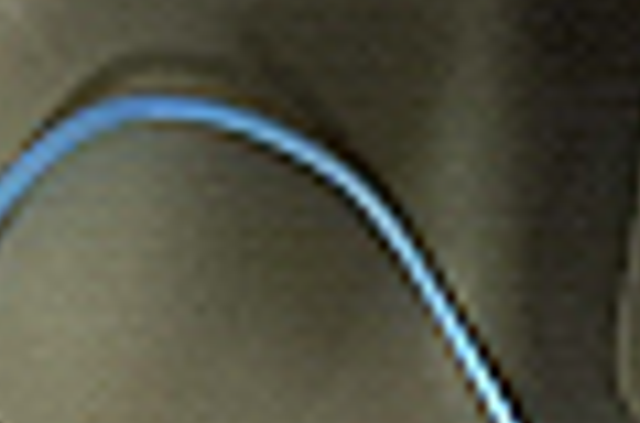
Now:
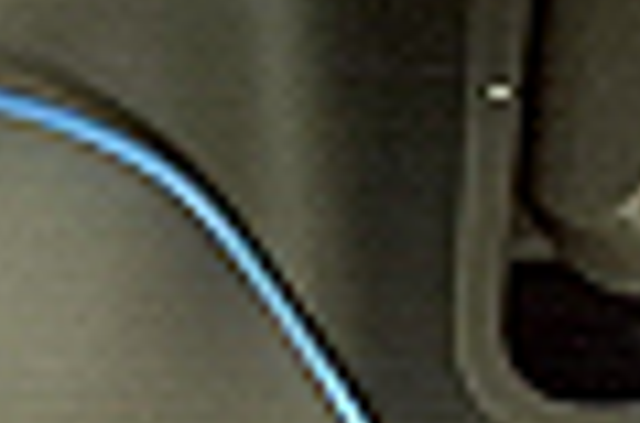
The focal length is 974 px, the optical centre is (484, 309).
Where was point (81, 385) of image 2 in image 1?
[258, 381]
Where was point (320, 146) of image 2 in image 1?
[494, 160]
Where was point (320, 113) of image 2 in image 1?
[497, 129]
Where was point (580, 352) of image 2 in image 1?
out of view
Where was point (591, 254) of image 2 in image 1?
out of view
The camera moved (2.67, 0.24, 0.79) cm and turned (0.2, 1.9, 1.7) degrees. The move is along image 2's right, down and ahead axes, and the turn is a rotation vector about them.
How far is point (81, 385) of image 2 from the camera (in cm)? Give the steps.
Match in image 1: (258, 381)
Lens distortion: small
Corrected for the turn = (258, 381) rotated by (-0.2, -1.9, -1.7) degrees = (226, 392)
Parallax in x = 226 - 81 = 145 px
Pixels from centre = 226 - 484 = -258 px
Depth = (focal length * move right - pixels from centre * move ahead) / parallax = (974 * 2.67 - (-258) * 0.79) / 145 = (2600.58 - (-203.82)) / 145 = 2804.4 / 145 = 19.3 cm
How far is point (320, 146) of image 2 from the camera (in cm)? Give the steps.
Match in image 1: (494, 160)
Lens distortion: small
Corrected for the turn = (494, 160) rotated by (-0.2, -1.9, -1.7) degrees = (457, 164)
Parallax in x = 457 - 320 = 137 px
Pixels from centre = 457 - 484 = -27 px
Depth = (focal length * move right - pixels from centre * move ahead) / parallax = (974 * 2.67 - (-27) * 0.79) / 137 = (2600.58 - (-21.33)) / 137 = 2621.91 / 137 = 19.1 cm
